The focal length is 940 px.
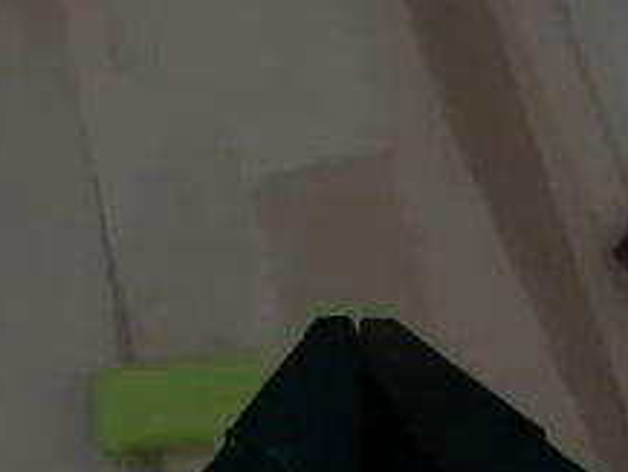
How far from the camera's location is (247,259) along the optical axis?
291mm

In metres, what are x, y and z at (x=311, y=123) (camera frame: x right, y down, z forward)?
(-0.001, -0.036, 0.301)

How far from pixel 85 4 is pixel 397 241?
12.9 centimetres

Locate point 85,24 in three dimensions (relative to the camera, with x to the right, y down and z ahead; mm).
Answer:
(-76, -70, 306)

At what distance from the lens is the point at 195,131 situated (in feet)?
0.982

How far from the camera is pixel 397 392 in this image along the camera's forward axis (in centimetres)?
8.5

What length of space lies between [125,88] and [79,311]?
7.3cm

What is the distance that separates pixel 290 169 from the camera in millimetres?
298

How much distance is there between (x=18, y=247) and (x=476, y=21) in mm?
165

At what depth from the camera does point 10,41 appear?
0.994 feet

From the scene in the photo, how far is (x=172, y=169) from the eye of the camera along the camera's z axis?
29.6cm

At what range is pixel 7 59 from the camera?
0.302 m

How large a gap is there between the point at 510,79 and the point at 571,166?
3.4 centimetres

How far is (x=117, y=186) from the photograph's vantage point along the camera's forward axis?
0.294m

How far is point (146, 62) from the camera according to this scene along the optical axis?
30.3cm

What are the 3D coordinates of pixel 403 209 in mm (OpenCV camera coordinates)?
(28, -8, 296)

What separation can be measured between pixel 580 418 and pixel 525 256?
5.1cm

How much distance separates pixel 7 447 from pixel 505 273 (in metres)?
0.158
